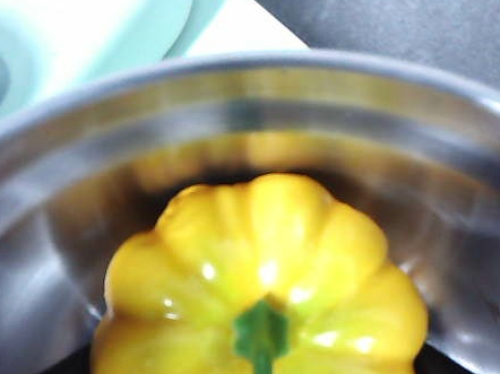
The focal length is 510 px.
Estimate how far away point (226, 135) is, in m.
0.102
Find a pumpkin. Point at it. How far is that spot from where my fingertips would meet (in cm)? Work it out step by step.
Where the fingertips would meet: pixel (258, 360), depth ≈ 12.3 cm
Pumpkin: pixel (259, 339), depth ≈ 9.7 cm
Forward = object depth - fingertip depth = 9.7 - 12.3 = -2.6 cm
Right of the fingertips ≈ 0.0 cm
Down from the fingertips ≈ -1.0 cm
Total distance = √(forward² + right² + down²) = √((-2.6)² + 0.0² + (-1.0)²) = 2.8 cm
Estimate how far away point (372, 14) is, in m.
0.208
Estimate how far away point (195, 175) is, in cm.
11.0
